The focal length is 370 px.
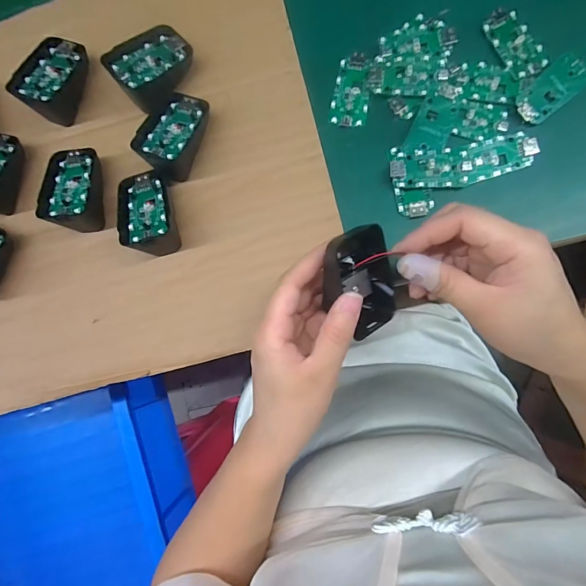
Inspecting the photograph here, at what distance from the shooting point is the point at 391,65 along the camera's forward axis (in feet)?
1.059

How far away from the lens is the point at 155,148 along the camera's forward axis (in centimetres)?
30.3

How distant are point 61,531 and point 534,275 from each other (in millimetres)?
779

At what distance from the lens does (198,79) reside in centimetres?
33.8

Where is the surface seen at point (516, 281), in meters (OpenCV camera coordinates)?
(0.121, -0.006, 0.203)

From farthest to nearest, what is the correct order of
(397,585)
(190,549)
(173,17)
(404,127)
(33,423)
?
(33,423)
(173,17)
(404,127)
(190,549)
(397,585)

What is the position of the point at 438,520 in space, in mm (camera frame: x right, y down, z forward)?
(91, 142, 226)

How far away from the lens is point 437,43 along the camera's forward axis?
0.326m

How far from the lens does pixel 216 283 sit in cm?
32.6

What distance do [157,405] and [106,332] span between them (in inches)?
10.87

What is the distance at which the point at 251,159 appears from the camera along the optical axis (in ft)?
1.105

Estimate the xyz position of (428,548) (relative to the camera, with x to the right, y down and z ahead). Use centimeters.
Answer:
(8.0, 15.1, 21.4)

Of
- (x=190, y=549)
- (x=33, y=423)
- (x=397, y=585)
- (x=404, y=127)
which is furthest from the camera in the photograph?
(x=33, y=423)

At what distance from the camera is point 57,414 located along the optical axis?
0.607m

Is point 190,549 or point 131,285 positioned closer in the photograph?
point 190,549

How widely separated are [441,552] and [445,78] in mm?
349

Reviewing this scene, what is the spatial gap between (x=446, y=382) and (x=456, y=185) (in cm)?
20.0

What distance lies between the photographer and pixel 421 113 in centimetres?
31.8

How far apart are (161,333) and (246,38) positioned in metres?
0.274

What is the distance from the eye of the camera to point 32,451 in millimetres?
608

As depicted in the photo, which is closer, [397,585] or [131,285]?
[397,585]

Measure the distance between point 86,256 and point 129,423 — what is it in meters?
0.220

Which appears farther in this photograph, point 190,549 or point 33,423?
point 33,423
